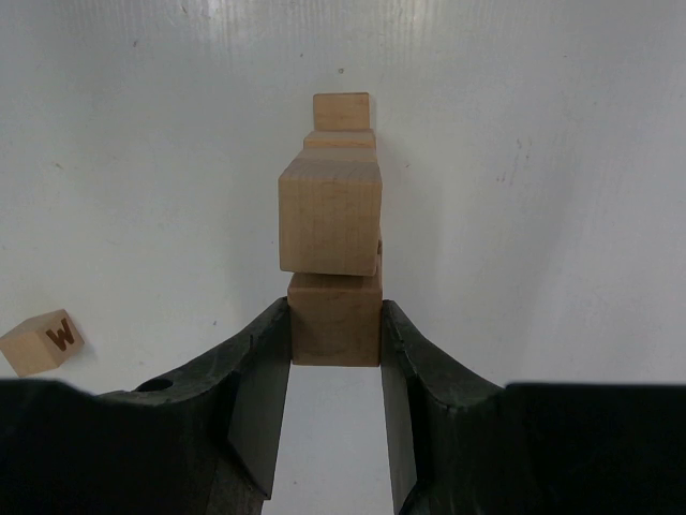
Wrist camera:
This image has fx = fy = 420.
Operator: Camera-to-wood block near (x=334, y=323) range?
Robot: 13.7 cm
